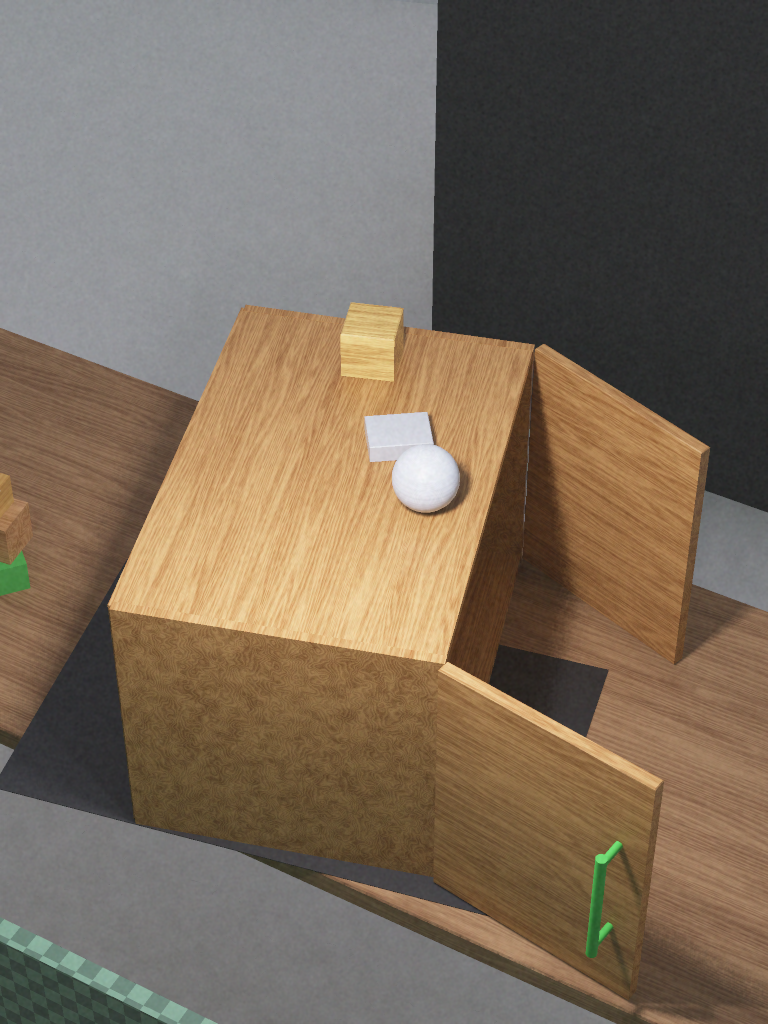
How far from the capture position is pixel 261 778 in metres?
2.157

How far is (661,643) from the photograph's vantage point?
2.412 m

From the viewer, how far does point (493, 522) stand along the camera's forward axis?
8.214 ft

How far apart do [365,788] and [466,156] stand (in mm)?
1793

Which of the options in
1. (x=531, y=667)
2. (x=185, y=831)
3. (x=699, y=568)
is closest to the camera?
(x=185, y=831)

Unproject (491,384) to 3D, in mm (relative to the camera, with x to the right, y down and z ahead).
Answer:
(113, -133, 2283)

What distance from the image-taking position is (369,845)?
2190mm

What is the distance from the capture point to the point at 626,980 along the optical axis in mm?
2072

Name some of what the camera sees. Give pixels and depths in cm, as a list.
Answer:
- box (396, 434): 219.3 cm

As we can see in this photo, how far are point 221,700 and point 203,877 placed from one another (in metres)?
1.225

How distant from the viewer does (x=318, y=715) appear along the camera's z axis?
6.805 feet

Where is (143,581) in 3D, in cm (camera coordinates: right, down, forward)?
(-22.8, 6.6, 206.7)

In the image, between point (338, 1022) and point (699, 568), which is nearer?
point (338, 1022)

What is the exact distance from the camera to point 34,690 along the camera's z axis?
2391 mm

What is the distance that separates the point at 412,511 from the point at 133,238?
2440 mm

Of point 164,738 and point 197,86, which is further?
point 197,86

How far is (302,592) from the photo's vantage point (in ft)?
6.745

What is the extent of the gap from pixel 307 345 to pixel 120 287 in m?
2.064
